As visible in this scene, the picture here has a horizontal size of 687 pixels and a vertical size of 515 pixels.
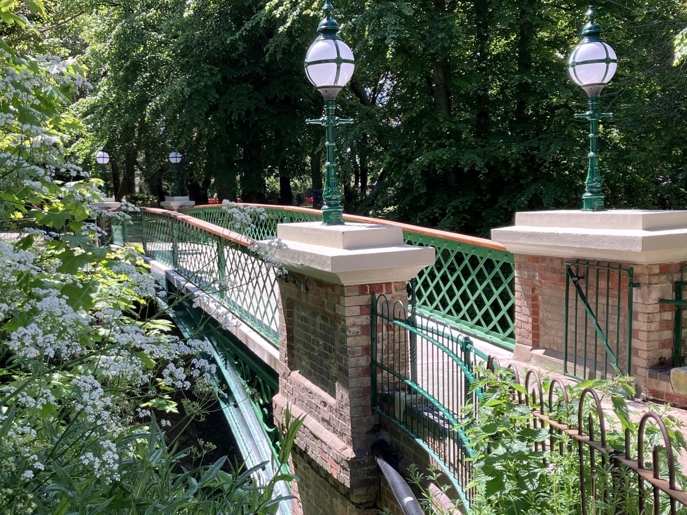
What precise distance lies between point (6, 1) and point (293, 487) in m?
4.33

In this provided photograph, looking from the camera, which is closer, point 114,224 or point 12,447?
point 12,447

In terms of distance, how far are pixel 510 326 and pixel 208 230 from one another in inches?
148

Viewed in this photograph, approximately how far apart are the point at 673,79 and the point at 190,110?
1108 centimetres

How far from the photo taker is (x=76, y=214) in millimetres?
3556

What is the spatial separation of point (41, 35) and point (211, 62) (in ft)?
43.0

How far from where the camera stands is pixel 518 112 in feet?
48.5

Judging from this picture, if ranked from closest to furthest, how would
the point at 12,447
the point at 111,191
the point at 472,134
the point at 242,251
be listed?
the point at 12,447, the point at 242,251, the point at 472,134, the point at 111,191

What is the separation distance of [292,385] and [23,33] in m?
12.1

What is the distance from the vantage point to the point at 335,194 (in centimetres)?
537

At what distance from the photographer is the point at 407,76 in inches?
567

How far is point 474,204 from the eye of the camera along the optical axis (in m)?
14.7

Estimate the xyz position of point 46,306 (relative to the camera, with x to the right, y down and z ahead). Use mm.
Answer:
(-994, 164, 2400)

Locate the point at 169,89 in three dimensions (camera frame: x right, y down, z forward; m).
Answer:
(-4.22, -4.09, 17.21)

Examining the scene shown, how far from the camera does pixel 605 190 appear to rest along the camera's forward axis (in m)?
14.2

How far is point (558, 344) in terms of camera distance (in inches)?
230

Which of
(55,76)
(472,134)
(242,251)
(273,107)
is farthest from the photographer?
(273,107)

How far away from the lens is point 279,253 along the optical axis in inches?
217

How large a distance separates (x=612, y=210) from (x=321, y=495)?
3195mm

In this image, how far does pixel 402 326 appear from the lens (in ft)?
15.3

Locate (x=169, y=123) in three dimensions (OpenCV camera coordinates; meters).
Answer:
(-4.85, -3.76, 19.84)

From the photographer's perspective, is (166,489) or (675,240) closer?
(166,489)

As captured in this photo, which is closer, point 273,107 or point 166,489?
point 166,489
